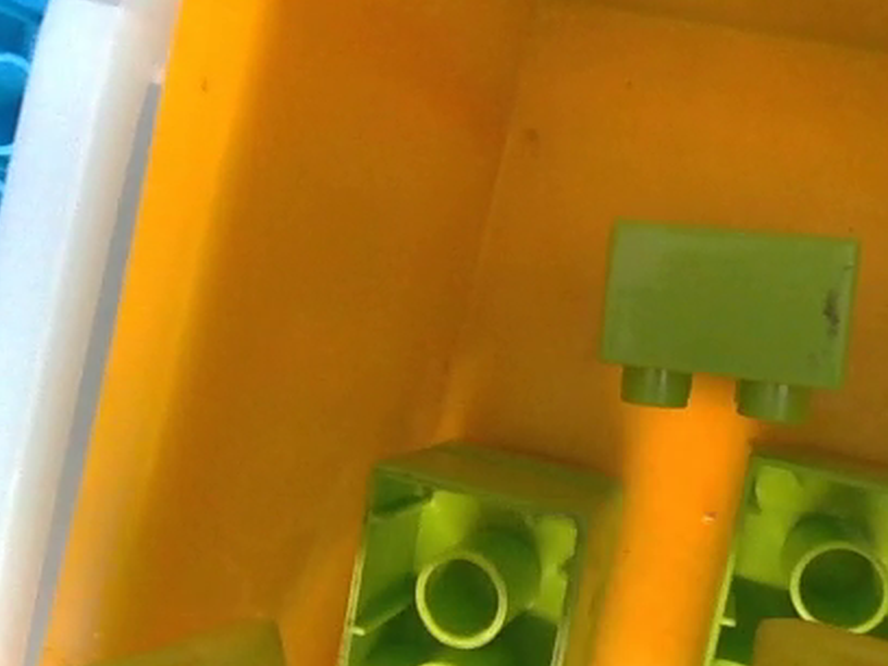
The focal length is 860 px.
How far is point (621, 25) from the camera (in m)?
0.14
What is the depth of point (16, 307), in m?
0.08
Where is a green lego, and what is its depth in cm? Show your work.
Position in the image: (749, 305)
Endpoints: (606, 313), (847, 332)
Apparent size = √((847 - 606)² + (332 - 313)²) = 242 px
Real size ≈ 3.0 cm
Depth = focal length · real size / apparent size = 860 · 3.0 / 242 = 10.7 cm
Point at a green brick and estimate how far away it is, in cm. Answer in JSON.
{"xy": [841, 545], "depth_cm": 11.2}
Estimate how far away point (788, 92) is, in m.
0.13
